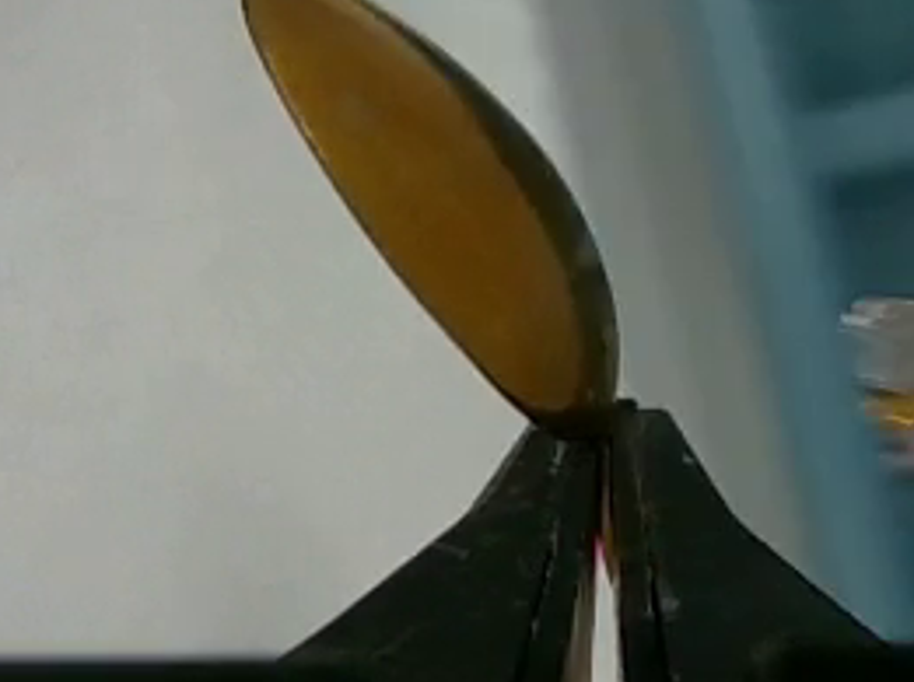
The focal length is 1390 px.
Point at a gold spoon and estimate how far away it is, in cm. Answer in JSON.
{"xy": [446, 180], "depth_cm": 12.8}
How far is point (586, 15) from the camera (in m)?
0.372
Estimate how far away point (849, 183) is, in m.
0.328
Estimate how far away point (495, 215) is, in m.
0.129
